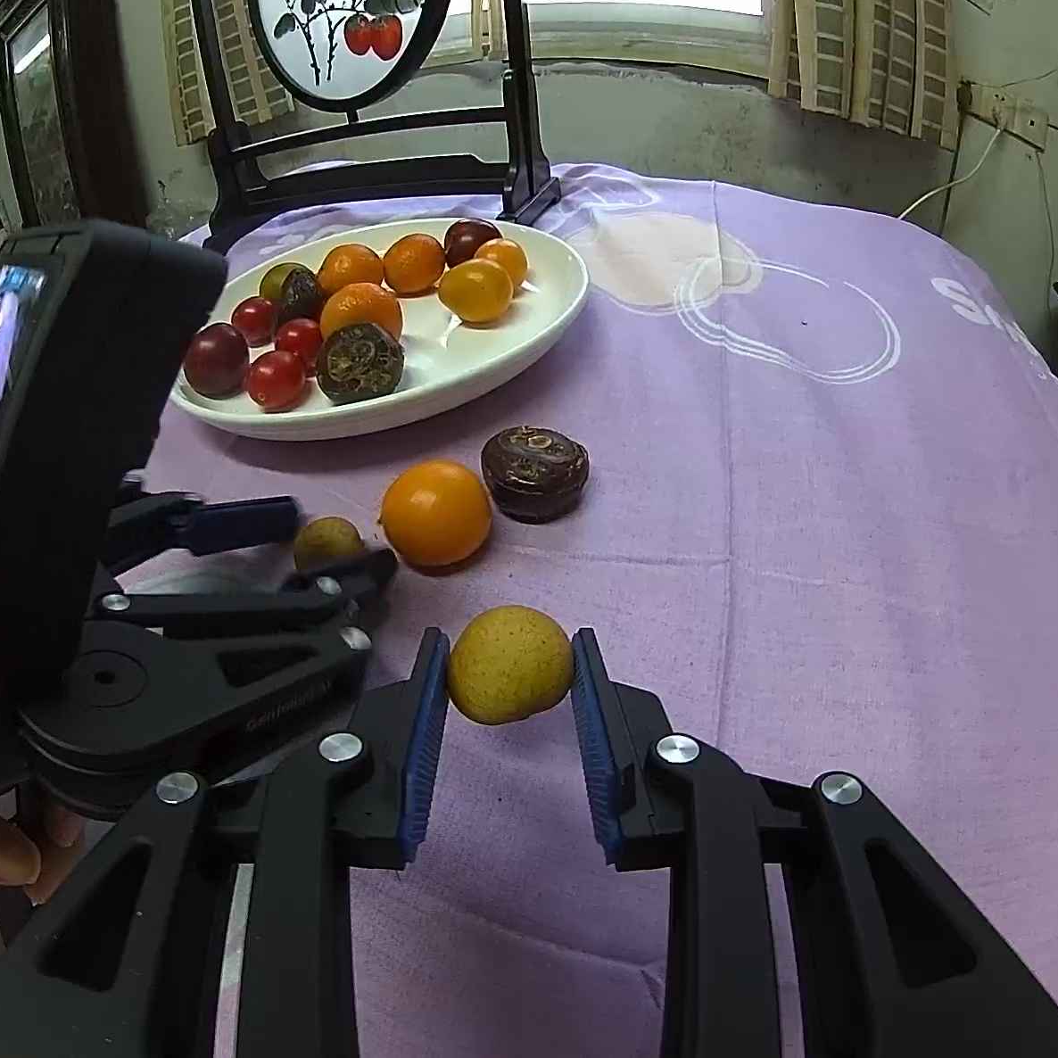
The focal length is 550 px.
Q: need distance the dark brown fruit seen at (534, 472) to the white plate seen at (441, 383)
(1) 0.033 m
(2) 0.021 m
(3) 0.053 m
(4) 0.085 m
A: (3) 0.053 m
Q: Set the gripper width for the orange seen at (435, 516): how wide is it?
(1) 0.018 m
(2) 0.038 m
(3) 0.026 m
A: (2) 0.038 m
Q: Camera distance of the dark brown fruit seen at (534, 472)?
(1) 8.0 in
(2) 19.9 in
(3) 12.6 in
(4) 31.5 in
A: (1) 8.0 in
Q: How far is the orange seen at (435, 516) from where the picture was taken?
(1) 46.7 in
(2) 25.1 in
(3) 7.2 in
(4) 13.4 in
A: (3) 7.2 in
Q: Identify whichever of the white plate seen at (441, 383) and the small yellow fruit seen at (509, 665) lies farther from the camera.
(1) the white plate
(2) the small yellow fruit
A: (1) the white plate
